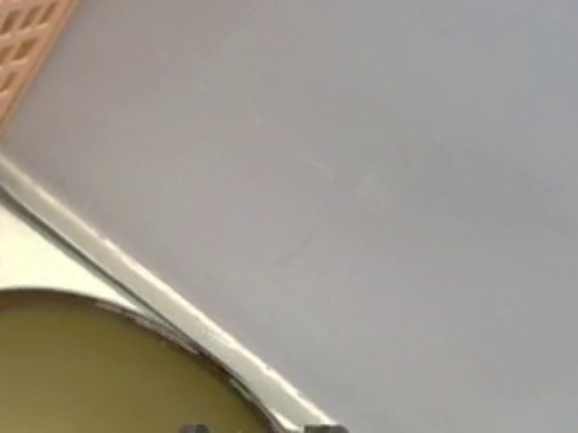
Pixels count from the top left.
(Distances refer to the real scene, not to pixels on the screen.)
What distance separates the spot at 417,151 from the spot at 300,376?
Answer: 14.5 centimeters.
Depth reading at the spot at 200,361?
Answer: 22.8 centimeters.
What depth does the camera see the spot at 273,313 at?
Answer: 47.0 centimeters.
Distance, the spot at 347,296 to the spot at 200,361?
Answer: 24.0 centimeters.
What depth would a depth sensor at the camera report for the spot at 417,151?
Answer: 43.2 centimeters.
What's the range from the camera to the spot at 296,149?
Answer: 44.3 centimeters.
